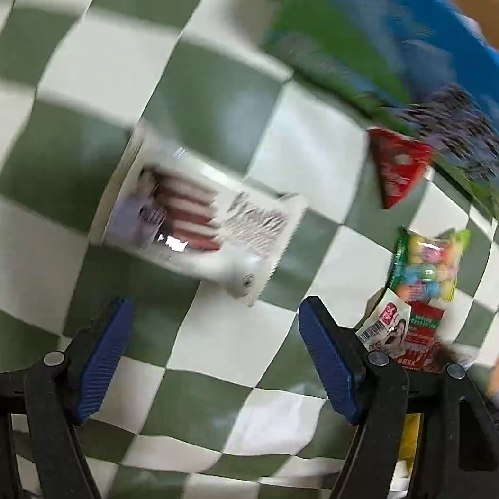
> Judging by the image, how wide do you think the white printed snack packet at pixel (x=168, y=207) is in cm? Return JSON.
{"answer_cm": 6}
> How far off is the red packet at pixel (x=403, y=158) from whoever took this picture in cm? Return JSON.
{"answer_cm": 17}
